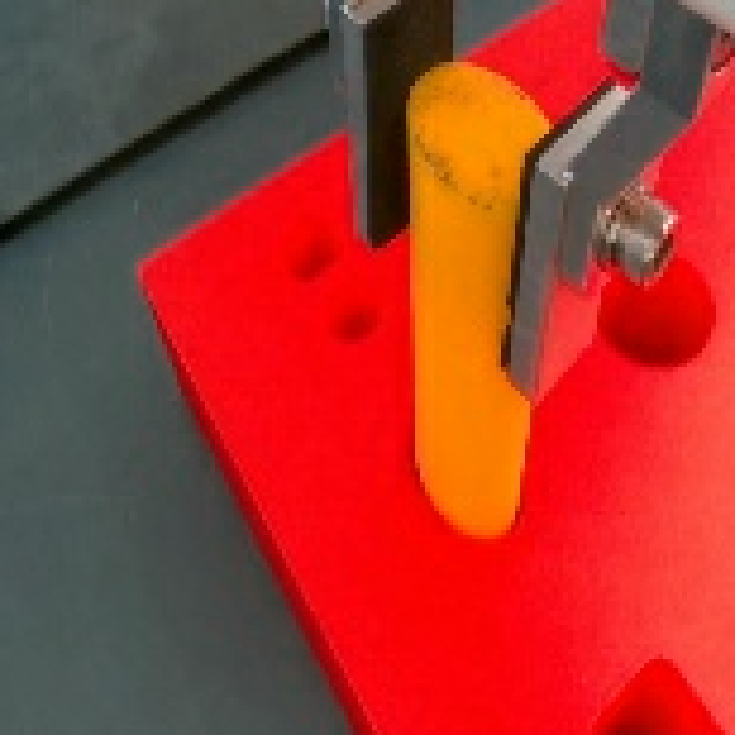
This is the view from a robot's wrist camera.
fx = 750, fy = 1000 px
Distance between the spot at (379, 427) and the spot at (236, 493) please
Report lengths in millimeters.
60 mm
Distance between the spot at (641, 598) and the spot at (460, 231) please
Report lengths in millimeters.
87 mm
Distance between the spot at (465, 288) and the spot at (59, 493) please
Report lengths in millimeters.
182 mm
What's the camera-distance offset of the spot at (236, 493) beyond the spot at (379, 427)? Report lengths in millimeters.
36 mm
